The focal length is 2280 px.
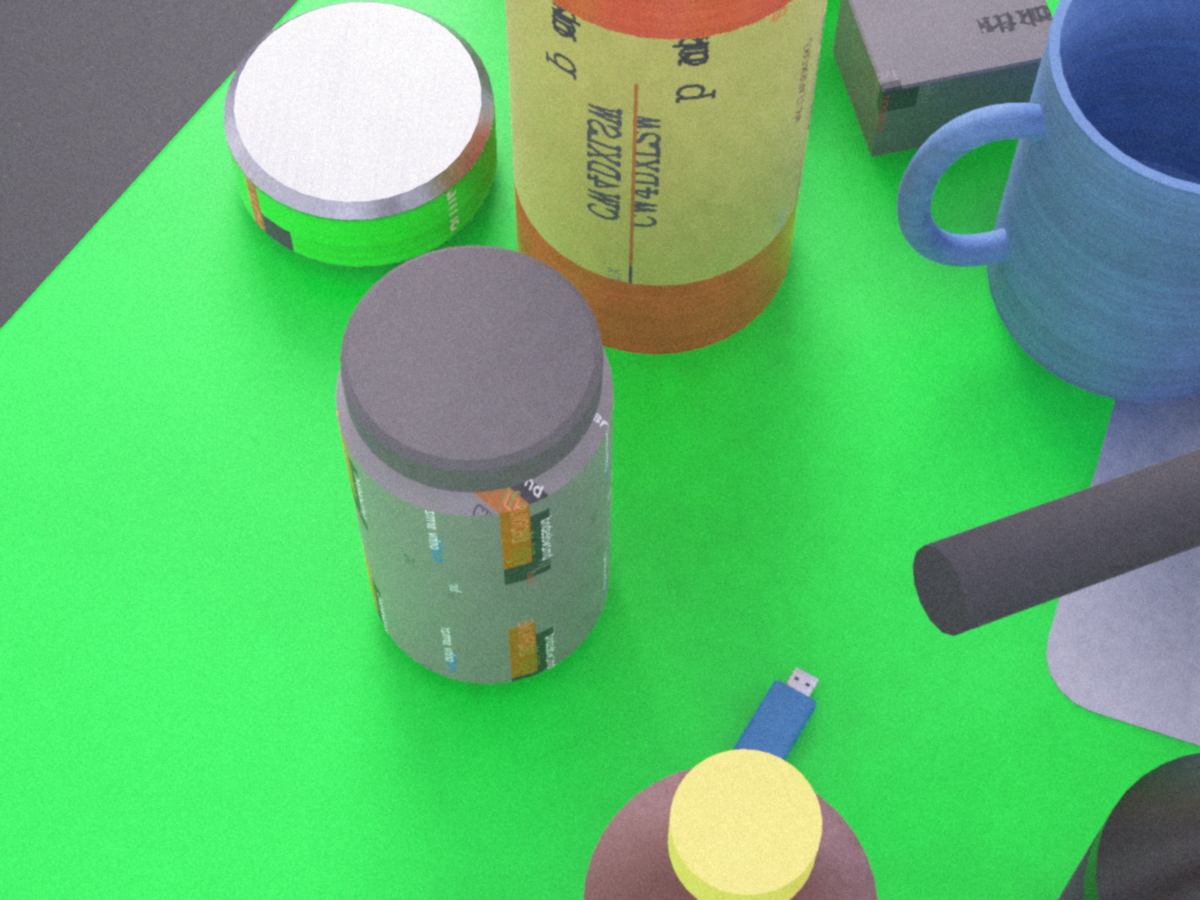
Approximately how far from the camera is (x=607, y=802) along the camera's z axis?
0.64 meters

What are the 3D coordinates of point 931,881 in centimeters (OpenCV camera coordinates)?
(9.2, 11.9, 63.1)

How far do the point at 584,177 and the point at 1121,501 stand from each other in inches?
7.31

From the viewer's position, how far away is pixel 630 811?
50.3 centimetres

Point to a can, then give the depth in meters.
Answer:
(362,133), 0.707 meters

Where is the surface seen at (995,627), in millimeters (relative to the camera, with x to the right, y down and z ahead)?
(116, 52, 667)

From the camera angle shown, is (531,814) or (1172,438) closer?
(531,814)

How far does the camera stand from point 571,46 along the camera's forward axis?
1.934 ft

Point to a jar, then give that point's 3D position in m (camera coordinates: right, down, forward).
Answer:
(480, 460), at (-0.028, 0.003, 0.542)

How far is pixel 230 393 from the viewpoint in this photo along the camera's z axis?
70.3 centimetres

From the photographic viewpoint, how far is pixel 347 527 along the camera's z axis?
0.68 meters

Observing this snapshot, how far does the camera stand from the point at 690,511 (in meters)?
0.69

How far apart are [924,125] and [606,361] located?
207 millimetres

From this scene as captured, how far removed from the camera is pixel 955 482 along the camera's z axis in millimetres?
690

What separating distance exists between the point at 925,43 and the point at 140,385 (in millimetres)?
269

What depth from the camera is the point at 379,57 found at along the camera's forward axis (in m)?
0.72

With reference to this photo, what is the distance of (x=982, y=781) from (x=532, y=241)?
0.685ft

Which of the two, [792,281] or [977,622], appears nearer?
[977,622]

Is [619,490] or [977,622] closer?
[977,622]
